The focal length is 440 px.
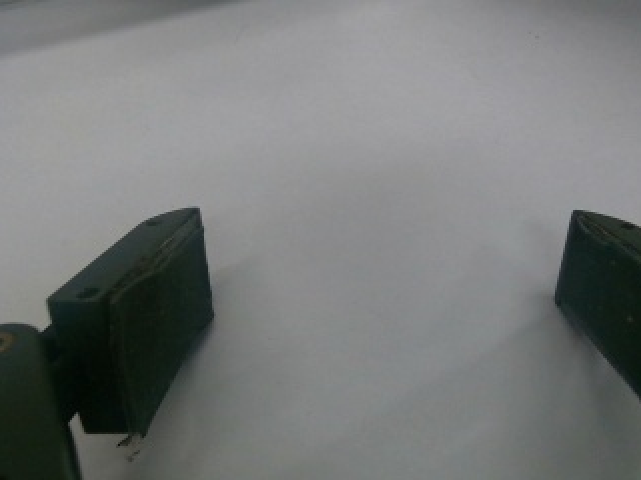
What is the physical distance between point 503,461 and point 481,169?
79 millimetres

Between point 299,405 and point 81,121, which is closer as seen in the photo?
point 299,405

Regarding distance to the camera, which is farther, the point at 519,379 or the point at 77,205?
the point at 77,205

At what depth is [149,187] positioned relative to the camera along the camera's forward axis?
0.422 feet

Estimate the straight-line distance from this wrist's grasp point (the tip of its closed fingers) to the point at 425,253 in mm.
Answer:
8

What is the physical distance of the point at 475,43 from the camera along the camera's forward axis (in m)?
0.161

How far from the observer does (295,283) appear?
109 mm

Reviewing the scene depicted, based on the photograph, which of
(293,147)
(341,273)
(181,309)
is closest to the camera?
(181,309)

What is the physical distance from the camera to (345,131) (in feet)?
0.450

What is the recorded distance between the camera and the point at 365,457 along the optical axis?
0.284 feet

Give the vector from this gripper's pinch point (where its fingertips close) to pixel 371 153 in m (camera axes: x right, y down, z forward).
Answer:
(-0.004, -0.029, 0.021)

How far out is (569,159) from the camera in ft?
0.416

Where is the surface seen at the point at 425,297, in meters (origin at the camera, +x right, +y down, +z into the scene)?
(0.026, 0.014, 0.105)

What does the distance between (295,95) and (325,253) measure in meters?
0.063

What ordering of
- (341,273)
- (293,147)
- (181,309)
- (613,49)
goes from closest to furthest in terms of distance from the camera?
(181,309)
(341,273)
(293,147)
(613,49)

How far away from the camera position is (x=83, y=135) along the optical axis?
14.1cm

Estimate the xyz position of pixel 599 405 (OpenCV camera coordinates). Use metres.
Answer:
(0.060, 0.036, 0.088)

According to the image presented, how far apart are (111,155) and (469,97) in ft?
0.381

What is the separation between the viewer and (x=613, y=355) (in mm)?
72

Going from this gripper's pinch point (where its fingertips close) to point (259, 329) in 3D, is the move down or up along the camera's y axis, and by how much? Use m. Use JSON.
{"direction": "down", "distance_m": 0.019}

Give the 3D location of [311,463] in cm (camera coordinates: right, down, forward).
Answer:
(-0.2, 4.5, 8.7)

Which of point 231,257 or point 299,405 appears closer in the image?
point 299,405

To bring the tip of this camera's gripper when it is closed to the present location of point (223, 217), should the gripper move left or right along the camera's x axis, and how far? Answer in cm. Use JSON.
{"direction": "left", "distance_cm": 4.5}

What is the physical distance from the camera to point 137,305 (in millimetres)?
69

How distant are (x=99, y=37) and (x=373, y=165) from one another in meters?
0.120

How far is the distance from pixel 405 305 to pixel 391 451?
0.033 metres

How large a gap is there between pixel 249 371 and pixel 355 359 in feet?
0.078
